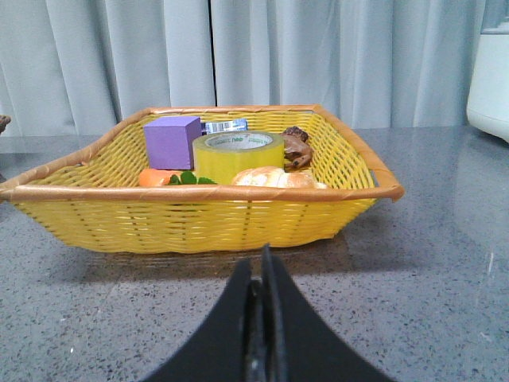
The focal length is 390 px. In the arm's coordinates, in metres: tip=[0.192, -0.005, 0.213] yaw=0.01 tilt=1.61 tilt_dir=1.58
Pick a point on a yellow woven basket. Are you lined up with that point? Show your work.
Yellow woven basket: at (200, 216)
Going straight down, the gripper lands: below the picture
Offset right in the picture ~ -0.044 m
Offset up in the picture ~ 0.156 m
Picture right, in the arm's axes = (cos(yaw), sin(yaw)) = (cos(0.01), sin(0.01)) = (1.000, 0.010)
Picture up, in the arm's axes = (-sin(yaw), cos(yaw)) = (-0.010, 1.000)
Move = offset right * picture right + offset up * picture up = -0.044 * (1.000, 0.010) + 0.156 * (-0.010, 1.000) = (-0.046, 0.156) m
Goal = tip + move = (0.192, -0.005) + (-0.046, 0.156) = (0.146, 0.151) m
Distance to move = sqrt((-0.046)**2 + 0.156**2) = 0.163 m
Lined up (within 0.02 m)? 0.163 >= 0.02, so no
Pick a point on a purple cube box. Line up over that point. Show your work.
Purple cube box: at (172, 142)
Going straight down, the gripper lands: below the picture
Offset right in the picture ~ -0.112 m
Offset up in the picture ~ 0.400 m
Picture right, in the arm's axes = (cos(yaw), sin(yaw)) = (cos(0.01), sin(0.01)) = (1.000, 0.010)
Picture up, in the arm's axes = (-sin(yaw), cos(yaw)) = (-0.010, 1.000)
Move = offset right * picture right + offset up * picture up = -0.112 * (1.000, 0.010) + 0.400 * (-0.010, 1.000) = (-0.116, 0.399) m
Goal = tip + move = (0.192, -0.005) + (-0.116, 0.399) = (0.076, 0.394) m
Distance to move = sqrt((-0.116)**2 + 0.399**2) = 0.416 m
Already lined up (within 0.02 m)? 0.416 >= 0.02, so no
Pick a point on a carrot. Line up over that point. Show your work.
Carrot: at (160, 177)
Going straight down, the gripper lands: below the picture
Offset right in the picture ~ -0.095 m
Offset up in the picture ~ 0.256 m
Picture right, in the arm's axes = (cos(yaw), sin(yaw)) = (cos(0.01), sin(0.01)) = (1.000, 0.010)
Picture up, in the arm's axes = (-sin(yaw), cos(yaw)) = (-0.010, 1.000)
Move = offset right * picture right + offset up * picture up = -0.095 * (1.000, 0.010) + 0.256 * (-0.010, 1.000) = (-0.098, 0.255) m
Goal = tip + move = (0.192, -0.005) + (-0.098, 0.255) = (0.094, 0.250) m
Distance to move = sqrt((-0.098)**2 + 0.255**2) = 0.273 m
Already lined up (within 0.02 m)? 0.273 >= 0.02, so no
